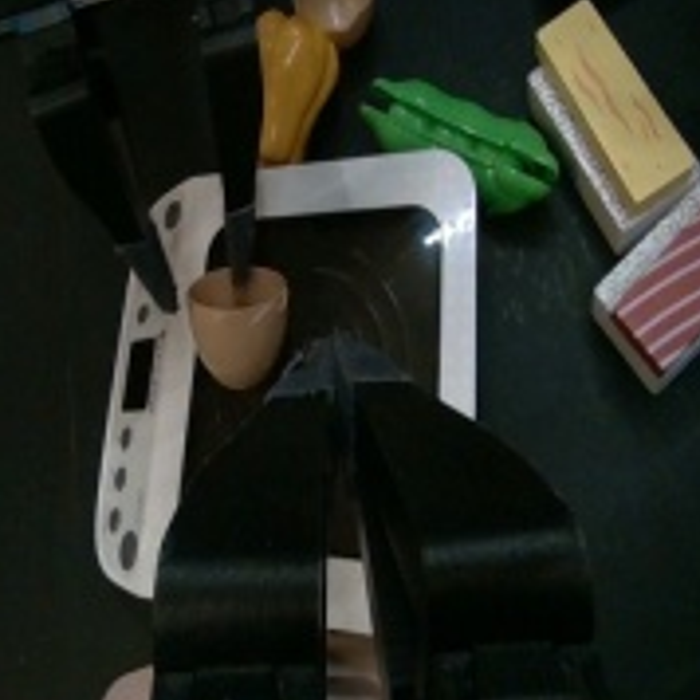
pixel (513, 139) distance from pixel (230, 639) (cm): 24.9
distance pixel (277, 407) to pixel (320, 332) (cm): 18.4
pixel (375, 104) / pixel (430, 308) distance (cm): 10.2
farther target (pixel (466, 198), pixel (230, 639)): pixel (466, 198)
camera-to-pixel (320, 332) distance (cm): 29.1
